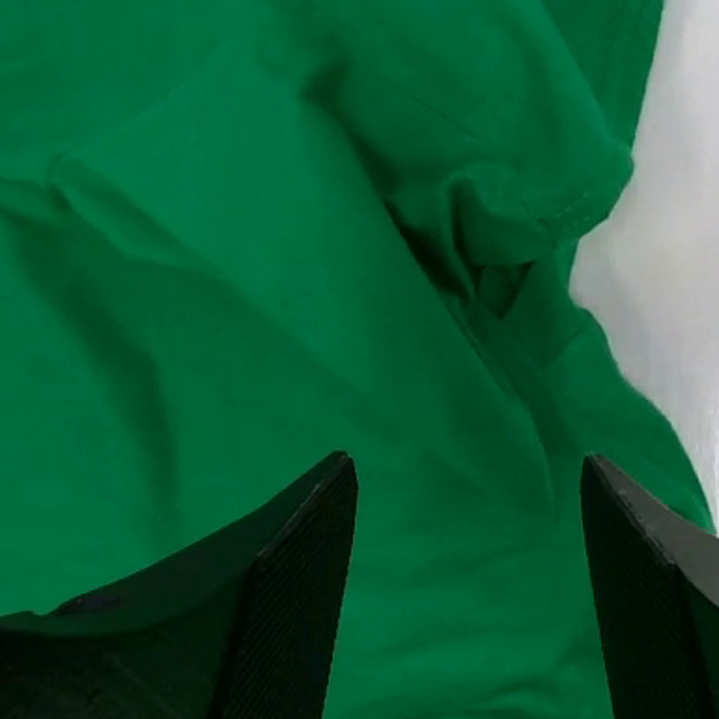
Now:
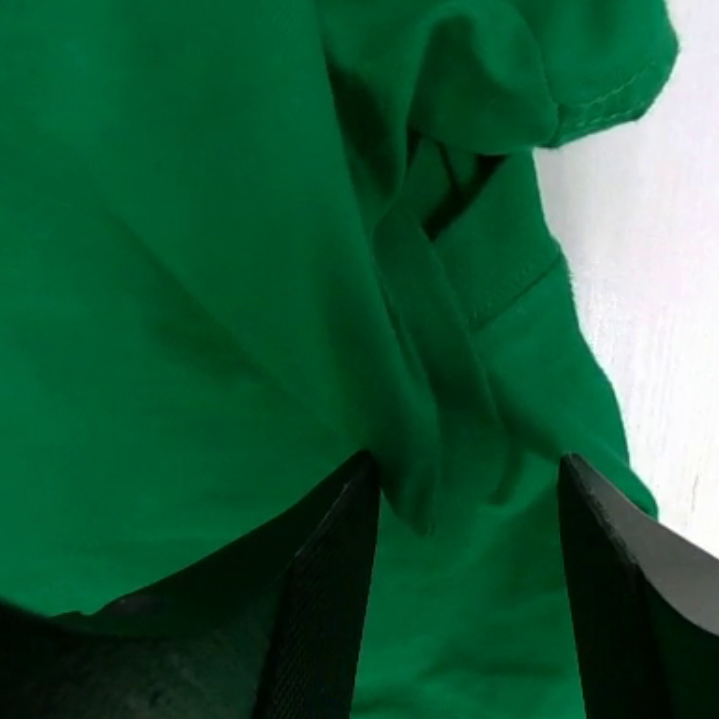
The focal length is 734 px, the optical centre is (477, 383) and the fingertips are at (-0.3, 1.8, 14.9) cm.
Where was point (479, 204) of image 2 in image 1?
[521, 294]
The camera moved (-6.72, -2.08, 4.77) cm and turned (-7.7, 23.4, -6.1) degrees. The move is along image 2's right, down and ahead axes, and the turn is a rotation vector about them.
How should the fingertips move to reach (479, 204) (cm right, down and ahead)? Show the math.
Match in image 1: (521, 294)
Lens distortion: small
Corrected for the turn = (521, 294) rotated by (7.7, -23.4, 6.1) degrees = (224, 170)
Parallax in x = 224 - 479 = -255 px
Pixels from centre = 224 - 477 = -253 px
Depth = (focal length · move right - pixels from centre · move ahead) / parallax = (734 · (-6.72) - (-253) · 4.77) / (-255) = (-4932.48 - (-1206.81)) / (-255) = -3725.67 / (-255) = 14.6 cm
Right of the camera = (x - centre x) · depth / focal length = (479 - 477) · 14.6 / 734 = 0.0 cm
Down from the camera = (y - centre y) · depth / focal length = (204 - 383) · 14.6 / 734 = -3.6 cm
From the fingertips = (right, down, depth) - fingertips = (0.0, -3.6, 14.6) - (-0.3, 1.8, 14.9) = (0.3, -5.4, -0.3) cm
Between the fingers? no
